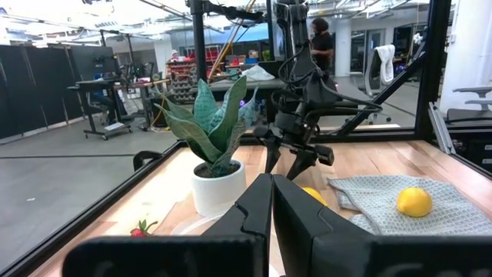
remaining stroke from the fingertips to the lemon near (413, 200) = 20.8 cm.
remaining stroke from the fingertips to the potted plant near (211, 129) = 29.1 cm.
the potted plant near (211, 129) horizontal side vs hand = Left.
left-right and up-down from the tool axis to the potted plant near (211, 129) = Left by 7.1 cm and down by 6.5 cm.
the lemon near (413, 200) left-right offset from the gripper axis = Right by 22.7 cm.
